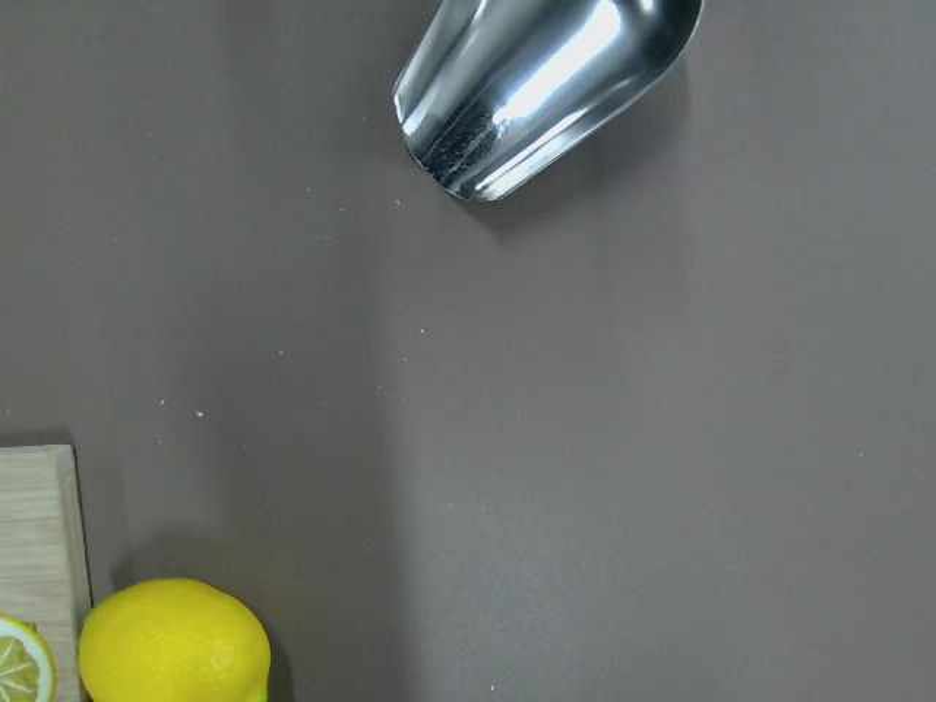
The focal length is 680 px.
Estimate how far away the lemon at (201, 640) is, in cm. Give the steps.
True size ≈ 8.1 cm
Edges: (79, 640), (268, 640)
Size in the image = 268 - 79 = 189 px
Depth = focal length · true size / size in the image = 680 · 8.1 / 189 = 29.1 cm
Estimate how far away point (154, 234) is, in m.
0.34
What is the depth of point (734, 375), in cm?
32.4
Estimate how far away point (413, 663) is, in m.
0.34
